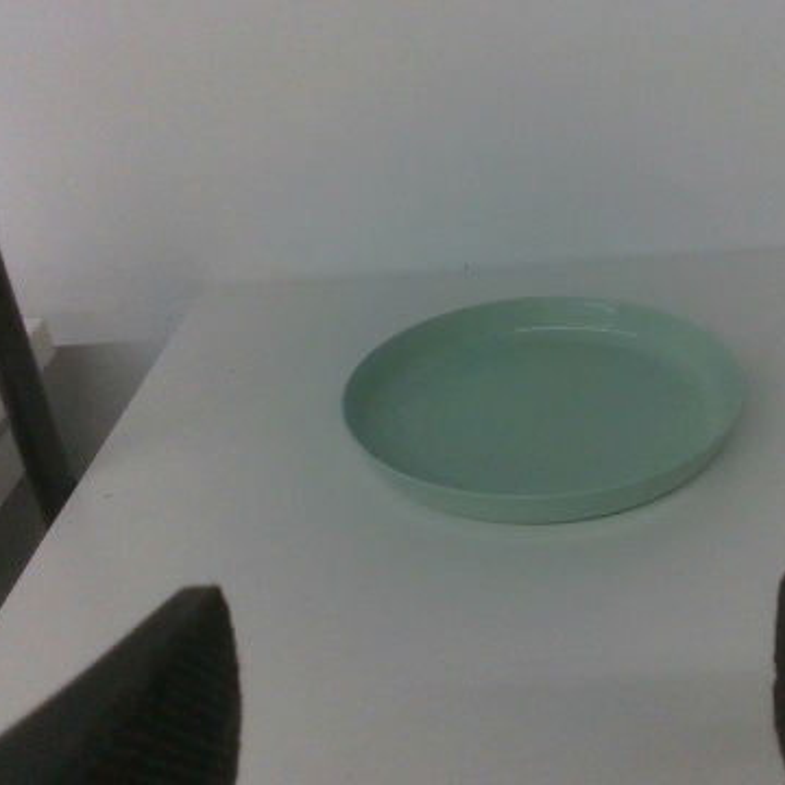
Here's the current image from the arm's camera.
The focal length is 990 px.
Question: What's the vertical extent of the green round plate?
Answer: Around 19mm

